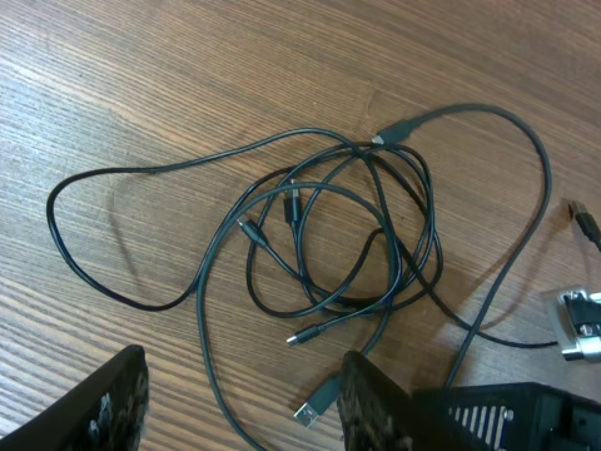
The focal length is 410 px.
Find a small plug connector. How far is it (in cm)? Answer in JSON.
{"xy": [580, 214], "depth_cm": 31.6}
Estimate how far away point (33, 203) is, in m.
0.26
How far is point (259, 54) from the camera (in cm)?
28.9
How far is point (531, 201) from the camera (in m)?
0.32
